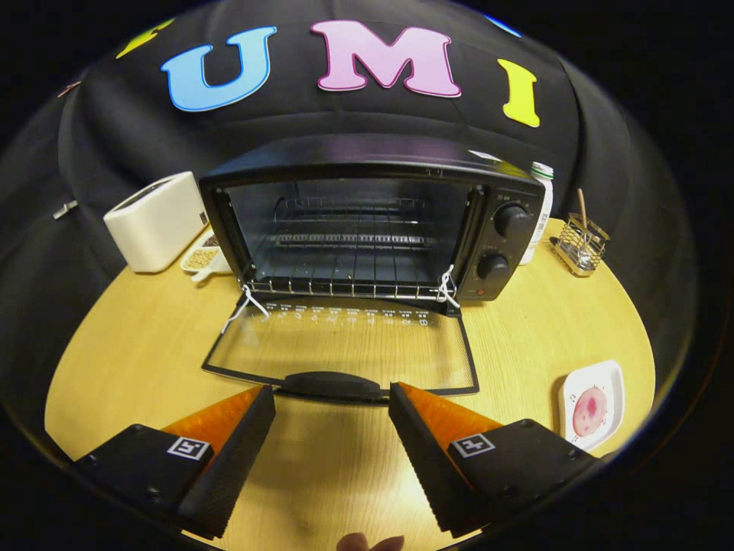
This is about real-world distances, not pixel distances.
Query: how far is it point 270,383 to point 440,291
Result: 210 mm
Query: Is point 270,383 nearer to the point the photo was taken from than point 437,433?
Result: nope
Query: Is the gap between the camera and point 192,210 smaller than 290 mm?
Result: nope
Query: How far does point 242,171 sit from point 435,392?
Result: 302 mm
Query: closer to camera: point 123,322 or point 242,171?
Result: point 242,171
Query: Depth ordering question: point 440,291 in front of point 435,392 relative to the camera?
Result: nope
